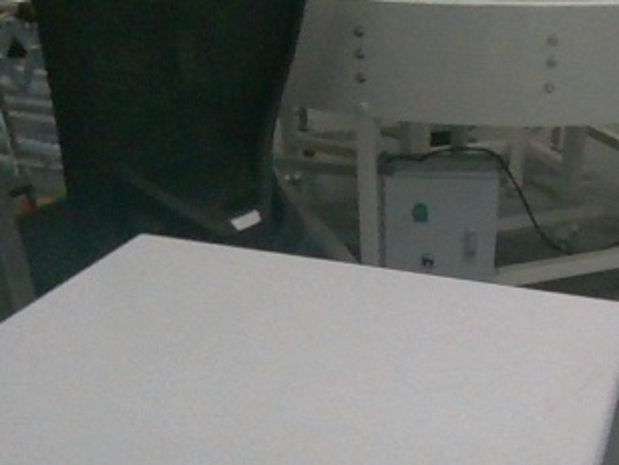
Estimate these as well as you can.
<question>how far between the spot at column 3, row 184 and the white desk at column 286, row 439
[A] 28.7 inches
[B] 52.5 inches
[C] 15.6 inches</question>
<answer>A</answer>
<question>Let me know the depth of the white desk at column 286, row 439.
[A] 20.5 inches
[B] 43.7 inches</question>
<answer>A</answer>
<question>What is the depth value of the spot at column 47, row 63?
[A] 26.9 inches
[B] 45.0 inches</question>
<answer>B</answer>
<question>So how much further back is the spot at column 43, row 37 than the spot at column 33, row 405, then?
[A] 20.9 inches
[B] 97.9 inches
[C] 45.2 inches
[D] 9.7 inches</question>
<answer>A</answer>
